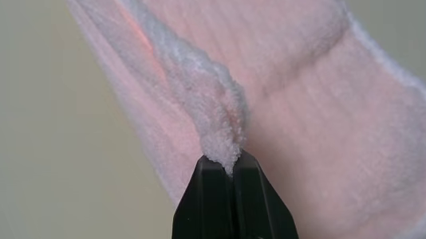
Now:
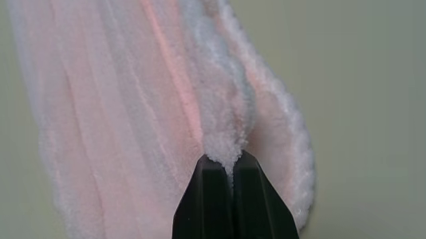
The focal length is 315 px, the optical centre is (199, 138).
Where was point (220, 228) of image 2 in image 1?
on the gripper
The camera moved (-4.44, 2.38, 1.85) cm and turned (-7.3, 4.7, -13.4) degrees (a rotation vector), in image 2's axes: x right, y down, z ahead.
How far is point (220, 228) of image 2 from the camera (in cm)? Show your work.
Same point in image 1: it moves with the camera, so can't triangulate
Estimated depth: about 8.4 cm
